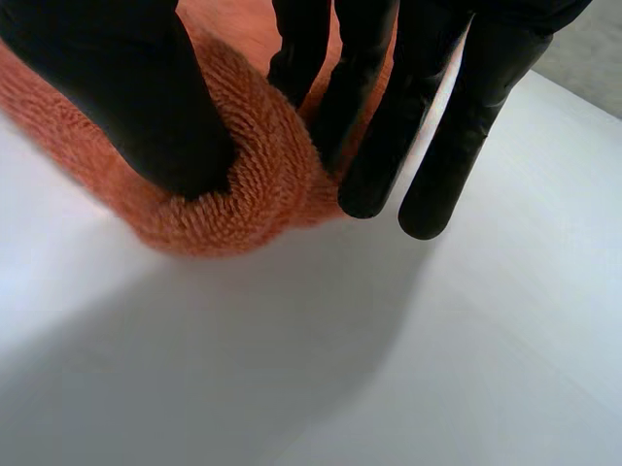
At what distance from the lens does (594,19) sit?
0.488 metres

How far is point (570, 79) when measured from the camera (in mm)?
527
